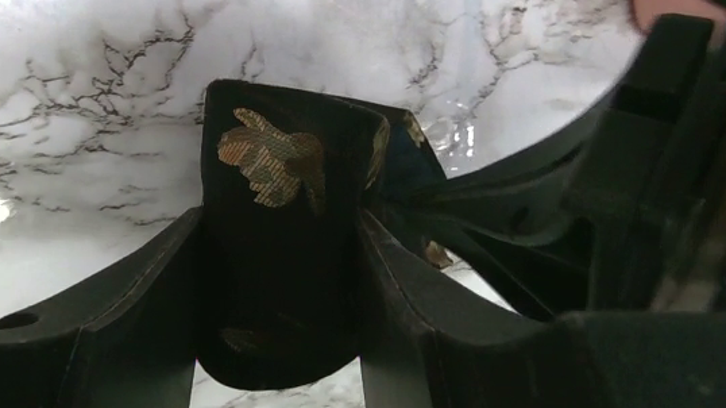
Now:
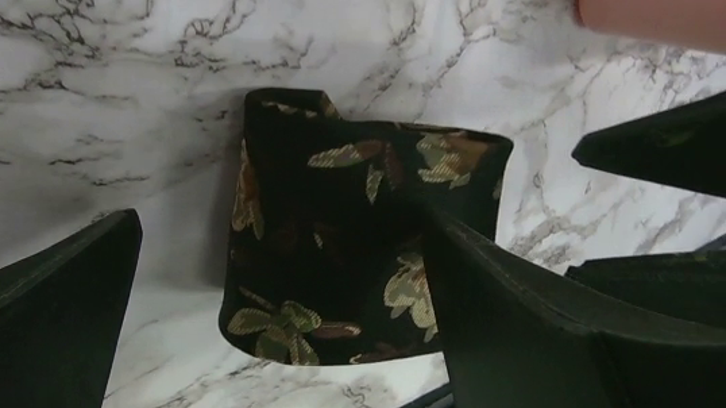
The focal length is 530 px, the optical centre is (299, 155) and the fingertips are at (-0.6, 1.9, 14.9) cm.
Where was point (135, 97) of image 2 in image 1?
[164, 153]
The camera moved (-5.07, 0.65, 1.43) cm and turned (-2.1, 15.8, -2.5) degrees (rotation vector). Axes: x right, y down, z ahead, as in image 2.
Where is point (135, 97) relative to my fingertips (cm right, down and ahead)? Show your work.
In image 1: (164, 153)
Lens distortion: small
Corrected for the turn = (164, 153) rotated by (2.1, -15.8, 2.5) degrees = (-8, 122)
Parallax in x = -8 - 135 = -143 px
Pixels from centre = -8 - 299 = -307 px
Depth = (focal length * move right - pixels from centre * move ahead) / parallax = (530 * (-5.07) - (-307) * 1.43) / (-143) = (-2687.1 - (-439.01)) / (-143) = -2248.09 / (-143) = 15.7 cm
Right of the camera = (x - centre x) * depth / focal length = (135 - 299) * 15.7 / 530 = -4.9 cm
Down from the camera = (y - centre y) * depth / focal length = (97 - 155) * 15.7 / 530 = -1.7 cm
Offset = (right, down, depth) - fingertips = (-4.9, -1.7, 15.7) - (-0.6, 1.9, 14.9) = (-4.3, -3.6, 0.8) cm
Would closing now pinch that exact spot? no
